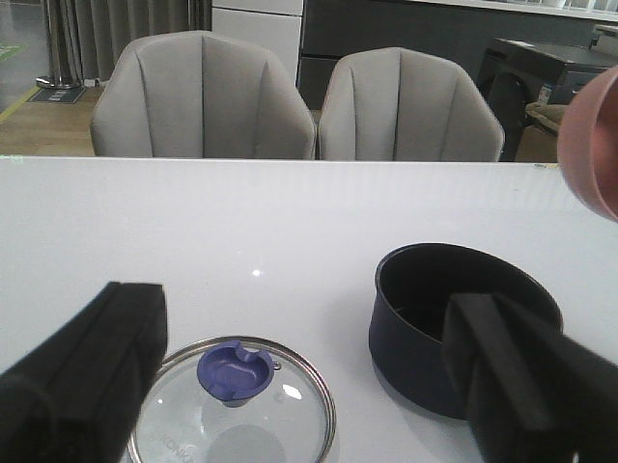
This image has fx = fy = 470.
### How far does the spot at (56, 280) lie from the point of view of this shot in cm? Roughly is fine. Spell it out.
Fifty-four centimetres.

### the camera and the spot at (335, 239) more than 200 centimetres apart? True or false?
False.

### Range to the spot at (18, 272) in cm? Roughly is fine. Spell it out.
Fifty-five centimetres.

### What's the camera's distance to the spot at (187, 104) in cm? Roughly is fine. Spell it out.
One hundred seven centimetres.

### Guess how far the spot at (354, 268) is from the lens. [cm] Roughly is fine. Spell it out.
Sixty-two centimetres.

